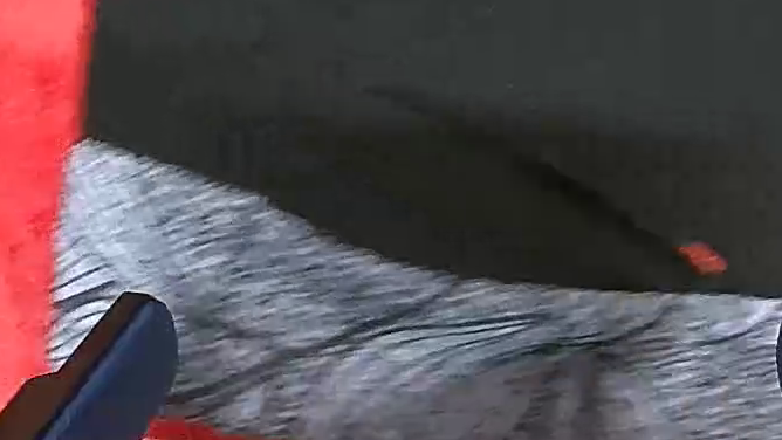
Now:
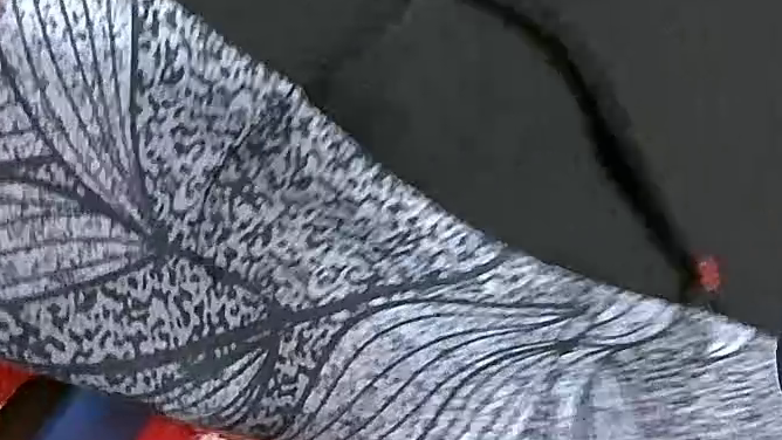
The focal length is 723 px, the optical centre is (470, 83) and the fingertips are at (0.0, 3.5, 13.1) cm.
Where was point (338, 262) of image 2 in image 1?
[325, 310]
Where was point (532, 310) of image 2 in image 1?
[495, 324]
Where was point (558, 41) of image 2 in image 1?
[439, 110]
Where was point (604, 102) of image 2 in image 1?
[513, 142]
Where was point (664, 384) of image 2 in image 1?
[676, 370]
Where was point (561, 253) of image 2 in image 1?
[515, 273]
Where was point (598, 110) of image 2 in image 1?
[513, 149]
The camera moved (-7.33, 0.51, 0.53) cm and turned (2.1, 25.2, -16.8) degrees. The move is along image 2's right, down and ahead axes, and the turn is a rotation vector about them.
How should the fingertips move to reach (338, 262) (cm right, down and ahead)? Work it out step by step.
In image 1: (325, 310)
Lens distortion: small
Corrected for the turn = (325, 310) rotated by (-2.1, -25.2, 16.8) degrees = (-155, 279)
Disparity in x = -155 - 338 = -493 px
Pixels from centre = -155 - 470 = -625 px
Depth = (focal length * move right - pixels from centre * move ahead) / disparity = (723 * (-7.33) - (-625) * 0.53) / (-493) = (-5299.59 - (-331.25)) / (-493) = -4968.34 / (-493) = 10.1 cm
Right of the camera = (x - centre x) * depth / focal length = (338 - 470) * 10.1 / 723 = -1.8 cm
Down from the camera = (y - centre y) * depth / focal length = (262 - 83) * 10.1 / 723 = 2.5 cm
From the fingertips = (right, down, depth) - fingertips = (-1.8, 2.5, 10.1) - (0.0, 3.5, 13.1) = (-1.8, -1.0, -3.0) cm
Between the fingers? maybe
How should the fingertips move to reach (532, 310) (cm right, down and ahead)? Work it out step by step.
In image 1: (495, 324)
Lens distortion: small
Corrected for the turn = (495, 324) rotated by (-2.1, -25.2, 16.8) degrees = (74, 329)
Disparity in x = 74 - 532 = -458 px
Pixels from centre = 74 - 470 = -396 px
Depth = (focal length * move right - pixels from centre * move ahead) / disparity = (723 * (-7.33) - (-396) * 0.53) / (-458) = (-5299.59 - (-209.88)) / (-458) = -5089.71 / (-458) = 11.1 cm
Right of the camera = (x - centre x) * depth / focal length = (532 - 470) * 11.1 / 723 = 1.0 cm
Down from the camera = (y - centre y) * depth / focal length = (310 - 83) * 11.1 / 723 = 3.5 cm
From the fingertips = (right, down, depth) - fingertips = (1.0, 3.5, 11.1) - (0.0, 3.5, 13.1) = (1.0, 0.0, -2.0) cm
Between the fingers? yes
